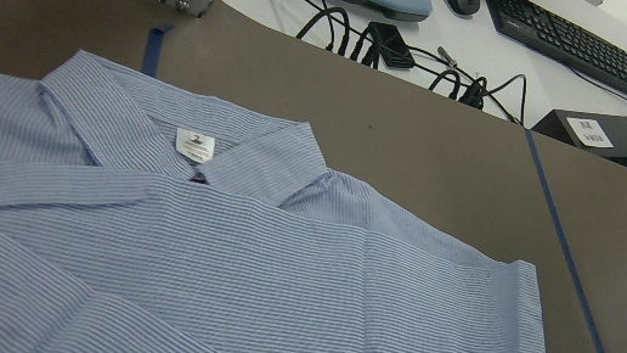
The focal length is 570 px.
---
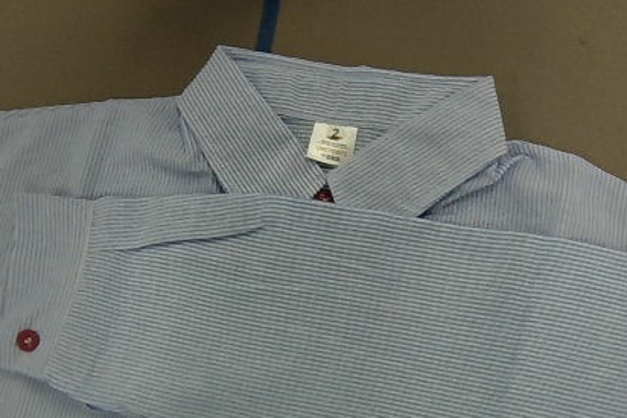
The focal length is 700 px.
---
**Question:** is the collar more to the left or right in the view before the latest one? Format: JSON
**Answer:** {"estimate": "left"}

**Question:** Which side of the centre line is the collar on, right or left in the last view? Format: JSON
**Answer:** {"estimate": "right"}

